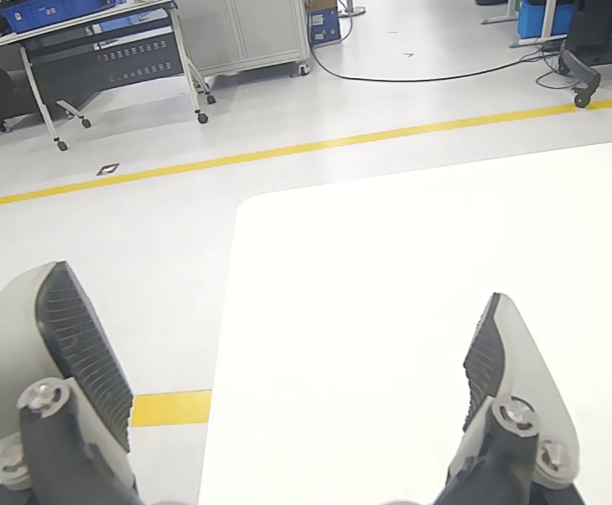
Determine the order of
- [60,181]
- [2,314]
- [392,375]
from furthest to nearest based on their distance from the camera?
[60,181] → [392,375] → [2,314]

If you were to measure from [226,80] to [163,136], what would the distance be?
0.897 metres

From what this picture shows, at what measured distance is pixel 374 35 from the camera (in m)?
3.579

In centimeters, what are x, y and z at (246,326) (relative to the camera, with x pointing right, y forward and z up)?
(-5.7, 37.5, -7.0)

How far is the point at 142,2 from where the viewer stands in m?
2.267

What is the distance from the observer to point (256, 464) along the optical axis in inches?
11.01

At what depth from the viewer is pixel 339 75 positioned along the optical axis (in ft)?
9.694

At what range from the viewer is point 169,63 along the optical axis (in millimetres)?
2750

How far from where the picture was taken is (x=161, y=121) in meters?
2.825

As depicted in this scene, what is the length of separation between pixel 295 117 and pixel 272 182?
0.738 metres

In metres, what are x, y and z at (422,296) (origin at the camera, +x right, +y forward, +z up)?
(0.108, 0.372, -0.041)

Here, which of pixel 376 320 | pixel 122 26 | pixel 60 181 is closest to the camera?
pixel 376 320

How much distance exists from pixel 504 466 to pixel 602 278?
0.362 metres

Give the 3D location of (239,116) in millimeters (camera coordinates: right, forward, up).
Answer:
(-438, 2669, 893)

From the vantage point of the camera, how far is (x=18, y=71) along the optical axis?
9.866 feet

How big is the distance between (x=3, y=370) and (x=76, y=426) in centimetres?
2.5

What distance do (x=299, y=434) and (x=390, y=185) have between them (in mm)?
331

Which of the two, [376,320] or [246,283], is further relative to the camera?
[246,283]

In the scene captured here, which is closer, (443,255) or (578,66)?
(443,255)

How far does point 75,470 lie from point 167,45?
10.162ft

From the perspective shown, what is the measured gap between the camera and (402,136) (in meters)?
2.132

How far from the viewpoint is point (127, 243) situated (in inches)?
69.44

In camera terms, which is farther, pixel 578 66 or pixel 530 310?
pixel 578 66
